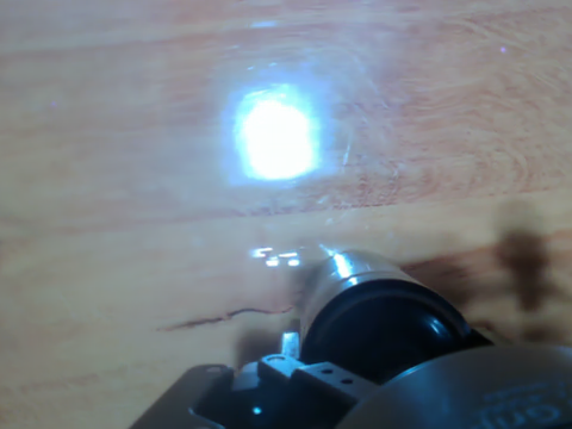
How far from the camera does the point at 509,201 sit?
30.0 centimetres

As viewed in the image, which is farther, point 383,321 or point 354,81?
point 354,81

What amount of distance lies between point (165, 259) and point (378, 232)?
0.122 m

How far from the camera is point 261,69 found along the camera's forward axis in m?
0.302

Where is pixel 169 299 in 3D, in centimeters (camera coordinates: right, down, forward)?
(-6.6, 4.8, 30.8)

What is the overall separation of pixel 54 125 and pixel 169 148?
0.216 feet

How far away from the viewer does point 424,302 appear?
0.187 metres

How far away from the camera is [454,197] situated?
30.1cm

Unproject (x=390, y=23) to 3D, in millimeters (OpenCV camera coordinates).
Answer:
(58, -106, 299)

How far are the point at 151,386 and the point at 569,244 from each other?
0.249 m

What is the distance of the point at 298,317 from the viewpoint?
1.005 feet

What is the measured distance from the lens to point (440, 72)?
299mm

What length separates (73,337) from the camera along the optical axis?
1.015 feet

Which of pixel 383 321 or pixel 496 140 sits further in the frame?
pixel 496 140

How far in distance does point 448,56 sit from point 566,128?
0.077 meters

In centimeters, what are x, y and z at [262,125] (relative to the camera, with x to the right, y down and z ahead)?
(-1.3, -5.0, 30.3)

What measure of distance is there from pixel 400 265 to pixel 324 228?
0.157 ft

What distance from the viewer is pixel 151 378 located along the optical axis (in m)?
0.309

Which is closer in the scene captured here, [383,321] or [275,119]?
[383,321]

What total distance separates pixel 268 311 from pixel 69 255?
117 millimetres

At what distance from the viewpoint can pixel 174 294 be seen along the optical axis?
1.009 ft
